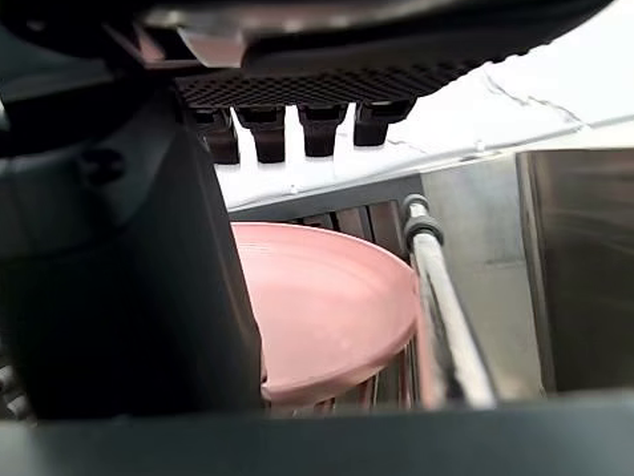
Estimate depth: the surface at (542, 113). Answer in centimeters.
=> 42
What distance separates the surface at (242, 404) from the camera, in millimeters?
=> 77
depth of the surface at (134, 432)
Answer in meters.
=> 0.04
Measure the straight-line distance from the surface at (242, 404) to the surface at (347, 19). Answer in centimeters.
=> 7
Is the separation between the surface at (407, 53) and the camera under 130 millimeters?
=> Yes
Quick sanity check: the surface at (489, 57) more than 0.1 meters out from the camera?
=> No
